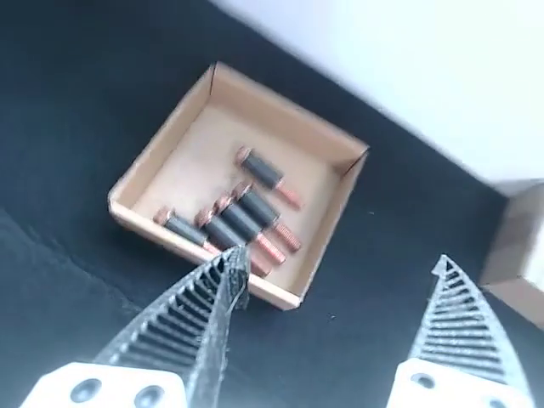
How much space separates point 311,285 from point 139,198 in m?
0.163

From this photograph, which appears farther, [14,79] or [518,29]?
[14,79]

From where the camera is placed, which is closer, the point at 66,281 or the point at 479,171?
the point at 66,281

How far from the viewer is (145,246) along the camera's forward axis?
1.063ft

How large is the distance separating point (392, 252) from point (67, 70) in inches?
13.91

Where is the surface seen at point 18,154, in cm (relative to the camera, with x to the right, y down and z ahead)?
(-21.4, -3.8, 33.2)

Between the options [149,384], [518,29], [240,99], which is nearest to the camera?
[149,384]

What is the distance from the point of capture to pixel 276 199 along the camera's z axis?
0.353 meters

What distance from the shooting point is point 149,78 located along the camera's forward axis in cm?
38.0

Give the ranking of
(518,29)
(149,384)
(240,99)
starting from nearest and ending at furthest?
(149,384) → (518,29) → (240,99)

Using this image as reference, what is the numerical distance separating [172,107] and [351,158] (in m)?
0.176

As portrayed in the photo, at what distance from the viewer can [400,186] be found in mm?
392

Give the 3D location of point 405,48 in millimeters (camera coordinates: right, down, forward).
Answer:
(121, -133, 343)

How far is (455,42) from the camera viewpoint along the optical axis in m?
0.316

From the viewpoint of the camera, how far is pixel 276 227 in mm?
341

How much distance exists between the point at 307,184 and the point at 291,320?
0.124 metres

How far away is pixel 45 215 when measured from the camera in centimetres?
32.1

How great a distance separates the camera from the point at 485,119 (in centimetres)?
35.5

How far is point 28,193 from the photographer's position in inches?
12.73

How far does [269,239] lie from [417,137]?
20.3 cm

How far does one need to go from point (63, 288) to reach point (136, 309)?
0.195 ft

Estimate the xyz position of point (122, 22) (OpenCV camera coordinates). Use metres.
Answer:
(-0.147, -0.178, 0.392)

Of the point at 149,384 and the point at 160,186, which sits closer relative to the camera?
the point at 149,384
